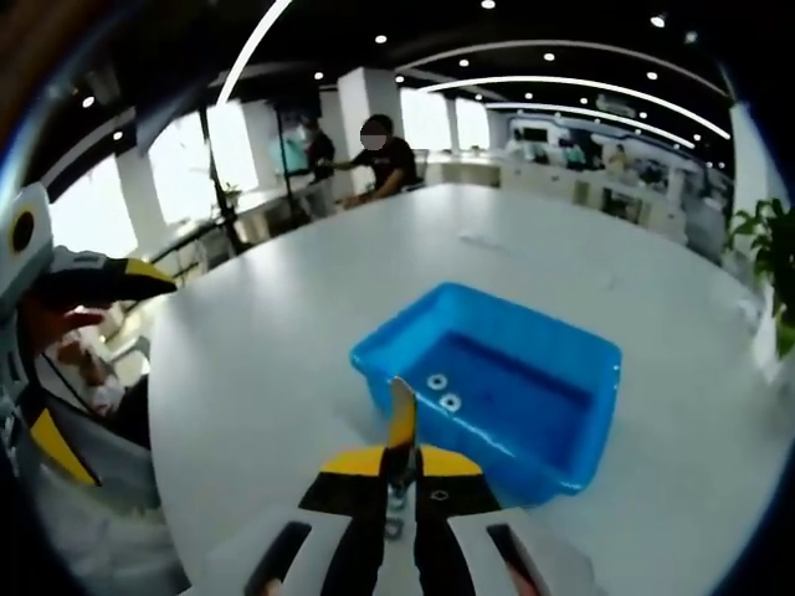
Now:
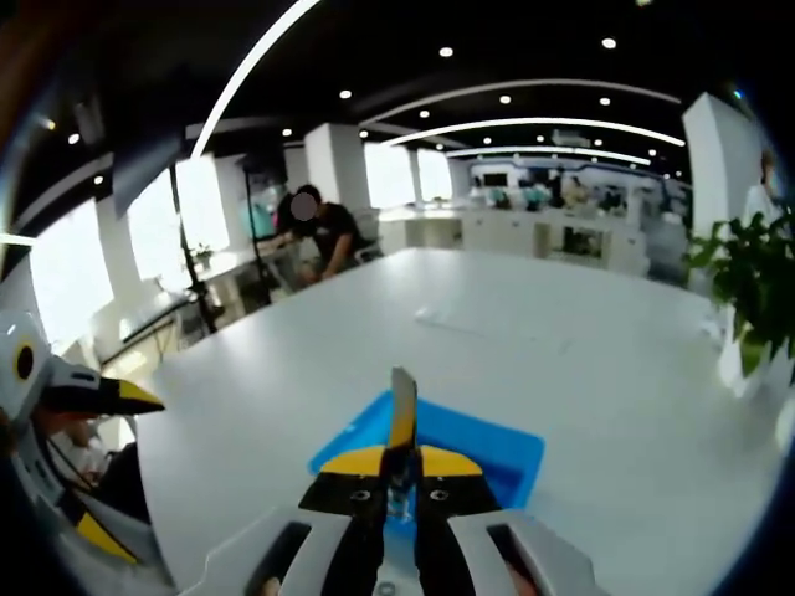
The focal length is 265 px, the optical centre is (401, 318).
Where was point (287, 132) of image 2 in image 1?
[319, 75]
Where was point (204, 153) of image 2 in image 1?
[230, 99]
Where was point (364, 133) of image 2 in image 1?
[400, 78]
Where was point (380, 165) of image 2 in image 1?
[417, 111]
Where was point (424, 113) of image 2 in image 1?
[463, 62]
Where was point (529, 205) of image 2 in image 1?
[569, 164]
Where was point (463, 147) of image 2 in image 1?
[504, 99]
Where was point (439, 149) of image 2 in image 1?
[478, 100]
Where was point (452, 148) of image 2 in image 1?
[492, 100]
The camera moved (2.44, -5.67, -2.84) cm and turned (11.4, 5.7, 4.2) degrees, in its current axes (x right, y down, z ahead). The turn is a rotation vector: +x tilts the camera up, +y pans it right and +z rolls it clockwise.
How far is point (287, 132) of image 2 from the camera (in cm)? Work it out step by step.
In image 1: (319, 75)
Lens distortion: too large to triangulate
Depth: about 284.5 cm
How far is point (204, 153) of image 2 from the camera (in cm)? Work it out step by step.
In image 1: (230, 99)
Lens distortion: too large to triangulate
Depth: about 229.4 cm
